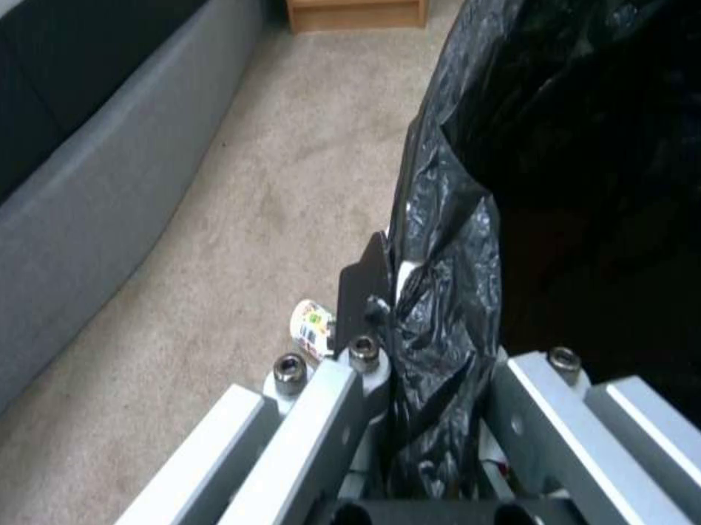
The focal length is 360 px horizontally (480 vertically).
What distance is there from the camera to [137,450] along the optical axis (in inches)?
18.08

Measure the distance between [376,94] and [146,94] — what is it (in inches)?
18.91

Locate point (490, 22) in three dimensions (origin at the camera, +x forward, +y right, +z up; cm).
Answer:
(12.4, 4.8, 6.2)

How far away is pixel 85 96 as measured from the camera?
535 mm

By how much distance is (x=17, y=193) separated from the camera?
464 millimetres

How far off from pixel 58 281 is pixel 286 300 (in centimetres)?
33.3

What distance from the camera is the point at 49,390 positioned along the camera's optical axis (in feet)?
1.730

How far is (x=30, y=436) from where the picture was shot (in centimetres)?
49.0

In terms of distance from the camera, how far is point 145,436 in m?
0.468

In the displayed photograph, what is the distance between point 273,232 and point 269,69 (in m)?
0.511

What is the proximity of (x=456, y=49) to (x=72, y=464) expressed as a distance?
57.7cm

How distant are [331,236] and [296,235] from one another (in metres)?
0.064

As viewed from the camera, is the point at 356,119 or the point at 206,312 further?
the point at 356,119

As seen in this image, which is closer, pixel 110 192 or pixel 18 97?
pixel 18 97

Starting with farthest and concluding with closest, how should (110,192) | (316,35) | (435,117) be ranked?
1. (316,35)
2. (110,192)
3. (435,117)

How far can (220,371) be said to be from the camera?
19.85 inches

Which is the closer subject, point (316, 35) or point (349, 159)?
point (349, 159)

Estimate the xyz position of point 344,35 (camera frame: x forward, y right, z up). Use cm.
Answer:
(104.4, -1.8, 49.4)

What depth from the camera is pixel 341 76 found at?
0.918 m

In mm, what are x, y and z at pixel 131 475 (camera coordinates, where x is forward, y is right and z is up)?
(442, -272, -199)

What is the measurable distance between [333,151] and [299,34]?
49.8cm

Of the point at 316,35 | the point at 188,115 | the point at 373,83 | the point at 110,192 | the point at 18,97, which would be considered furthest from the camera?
the point at 316,35

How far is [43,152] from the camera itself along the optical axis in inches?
19.23
